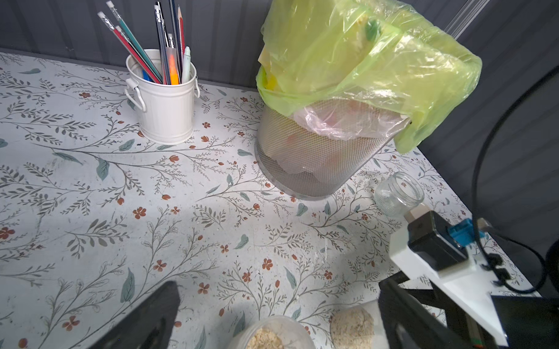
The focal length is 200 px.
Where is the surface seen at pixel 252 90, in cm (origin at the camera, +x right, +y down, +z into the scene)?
(-7.7, -22.1, 57.6)

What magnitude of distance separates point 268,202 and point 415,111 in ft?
0.83

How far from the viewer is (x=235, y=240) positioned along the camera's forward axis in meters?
0.31

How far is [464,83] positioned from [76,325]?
18.36 inches

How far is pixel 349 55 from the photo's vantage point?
0.646 feet

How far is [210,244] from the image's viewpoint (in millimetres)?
298

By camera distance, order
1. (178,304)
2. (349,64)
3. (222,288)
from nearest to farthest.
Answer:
(178,304) < (349,64) < (222,288)

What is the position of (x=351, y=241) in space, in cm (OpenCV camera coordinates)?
(13.7, 12.0, 39.1)

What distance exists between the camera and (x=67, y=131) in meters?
0.32

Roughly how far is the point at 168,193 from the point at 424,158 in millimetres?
771

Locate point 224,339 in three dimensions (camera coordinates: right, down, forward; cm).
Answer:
(-6.6, 18.4, 24.2)

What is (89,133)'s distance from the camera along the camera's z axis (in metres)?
0.33

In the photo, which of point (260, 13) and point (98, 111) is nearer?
point (98, 111)

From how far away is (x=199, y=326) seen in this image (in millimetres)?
241

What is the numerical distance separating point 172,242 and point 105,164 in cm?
15.9

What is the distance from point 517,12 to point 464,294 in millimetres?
773

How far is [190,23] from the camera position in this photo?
1.487 ft

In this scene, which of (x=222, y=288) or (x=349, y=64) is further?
(x=222, y=288)

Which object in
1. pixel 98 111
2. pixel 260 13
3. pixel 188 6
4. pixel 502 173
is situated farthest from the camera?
pixel 502 173

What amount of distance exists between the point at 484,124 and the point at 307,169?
0.62 meters

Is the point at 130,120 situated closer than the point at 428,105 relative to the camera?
No

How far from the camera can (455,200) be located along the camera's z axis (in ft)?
2.01

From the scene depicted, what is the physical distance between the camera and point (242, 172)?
395mm
